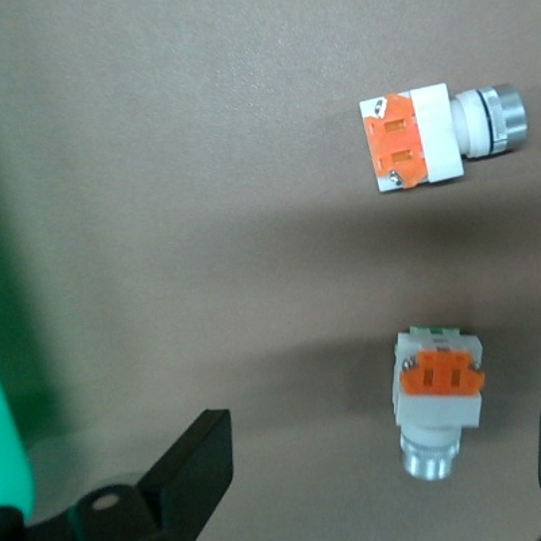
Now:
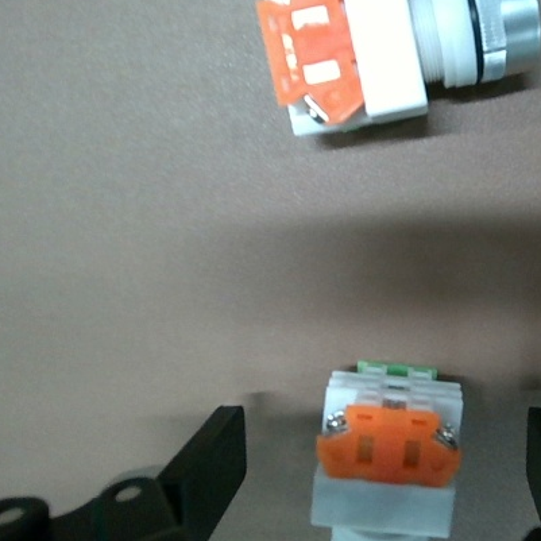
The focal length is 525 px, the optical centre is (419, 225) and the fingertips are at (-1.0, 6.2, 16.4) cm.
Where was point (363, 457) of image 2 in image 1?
[427, 381]
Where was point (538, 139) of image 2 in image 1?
[521, 181]
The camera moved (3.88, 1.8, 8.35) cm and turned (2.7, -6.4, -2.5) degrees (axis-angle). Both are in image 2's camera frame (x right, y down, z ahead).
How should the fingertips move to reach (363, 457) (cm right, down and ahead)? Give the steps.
In image 1: (427, 381)
Lens distortion: small
Corrected for the turn = (427, 381) rotated by (-2.7, 6.4, 2.5) degrees = (479, 411)
Parallax in x = 479 − 363 = 116 px
Pixels from centre = 479 − 419 = 60 px
Depth = (focal length × move right − pixels from centre × move ahead) / parallax = (525 × 3.88 − 60 × 8.35) / 116 = (2037 − 501) / 116 = 1536 / 116 = 13.2 cm
Right of the camera = (x − centre x) × depth / focal length = (363 − 419) × 13.2 / 525 = -1.4 cm
Down from the camera = (y − centre y) × depth / focal length = (457 − 225) × 13.2 / 525 = 5.8 cm
From the fingertips = (right, down, depth) − fingertips = (-1.4, 5.8, 13.2) − (-1.0, 6.2, 16.4) = (-0.4, -0.4, -3.2) cm
Is that point where the fingertips would close? maybe
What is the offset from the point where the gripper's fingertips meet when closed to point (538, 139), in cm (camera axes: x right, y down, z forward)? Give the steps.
In image 1: (521, 181)
Lens distortion: small
Corrected for the turn = (521, 181) rotated by (-2.7, 6.4, 2.5) degrees = (584, 211)
Parallax in y = 211 − 139 = 72 px
Pixels from centre = 211 − 225 = -14 px
Depth = (focal length × move down − pixels from centre × move ahead) / parallax = (525 × 1.8 − (-14) × 8.35) / 72 = (945 − (-116.9)) / 72 = 1061.9 / 72 = 14.7 cm
Right of the camera = (x − centre x) × depth / focal length = (538 − 419) × 14.7 / 525 = 3.3 cm
Down from the camera = (y − centre y) × depth / focal length = (139 − 225) × 14.7 / 525 = -2.4 cm
From the fingertips = (right, down, depth) − fingertips = (3.3, -2.4, 14.7) − (-1.0, 6.2, 16.4) = (4.3, -8.6, -1.7) cm
Is that point where the fingertips would close? no
